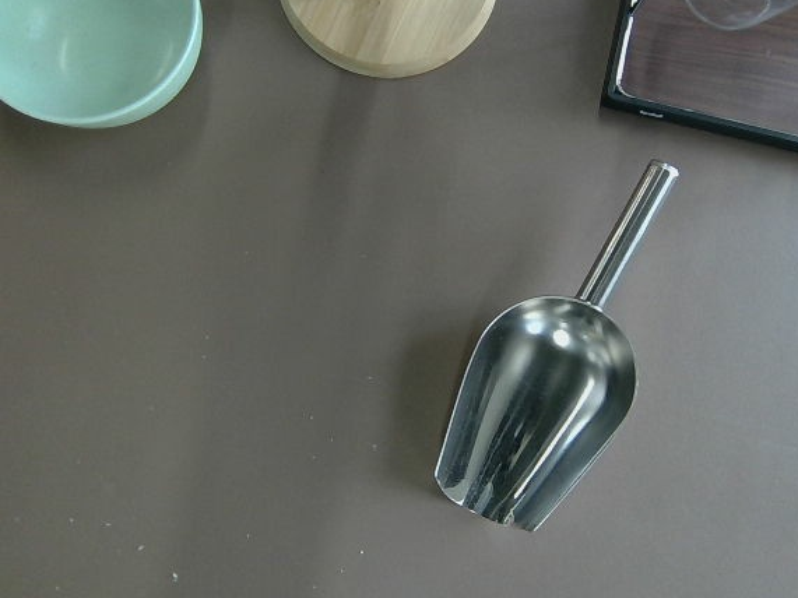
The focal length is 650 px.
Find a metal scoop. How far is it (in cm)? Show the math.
Pixel: (545, 396)
Edges: (483, 515), (660, 162)
Span in the image = sqrt((660 - 483)^2 + (515 - 162)^2) = 395 px
Physical span ≈ 23.6 cm
Depth = focal length * physical span / span in the image = 650 * 23.6 / 395 = 38.8 cm
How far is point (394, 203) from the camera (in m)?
0.425
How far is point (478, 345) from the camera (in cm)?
37.8
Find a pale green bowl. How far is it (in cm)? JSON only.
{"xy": [101, 10], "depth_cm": 41.5}
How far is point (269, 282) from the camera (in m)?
0.414
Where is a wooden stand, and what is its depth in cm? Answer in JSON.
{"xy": [389, 3], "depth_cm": 42.8}
